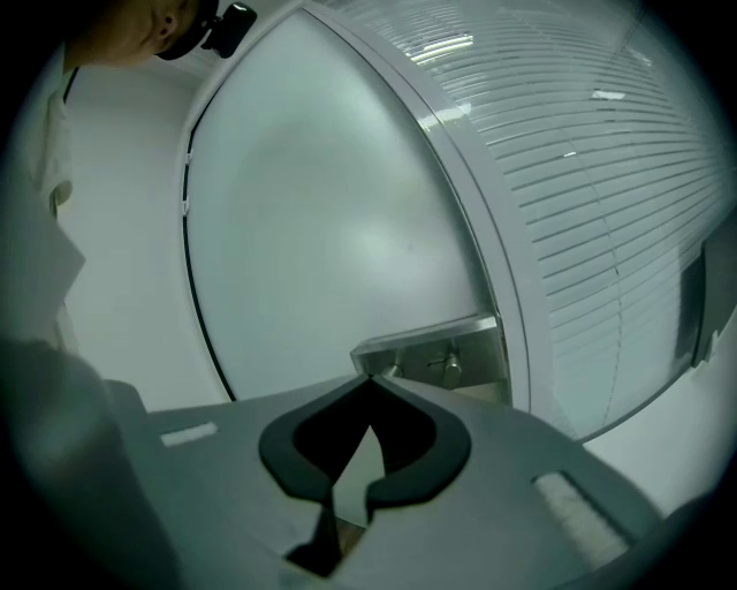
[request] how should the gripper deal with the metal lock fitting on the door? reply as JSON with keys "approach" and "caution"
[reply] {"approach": "line up with the small protruding knob and close the jaws on it gently before trying to turn it", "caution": "don't force it if it resists, and keep the jaws off the glass"}
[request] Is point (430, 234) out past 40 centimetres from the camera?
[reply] No
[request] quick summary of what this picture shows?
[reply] A fisheye view over a grey gripper facing a frosted door with a metal lock fitting, with horizontal blinds behind glass on the right and part of a person at the upper left.
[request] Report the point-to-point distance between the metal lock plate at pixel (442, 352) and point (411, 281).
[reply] About 9.5 centimetres.
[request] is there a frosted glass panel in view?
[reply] Yes, a large frosted panel fills the middle of the view.
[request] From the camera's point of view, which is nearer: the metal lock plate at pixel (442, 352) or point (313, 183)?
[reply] The metal lock plate at pixel (442, 352) is nearer the lens.
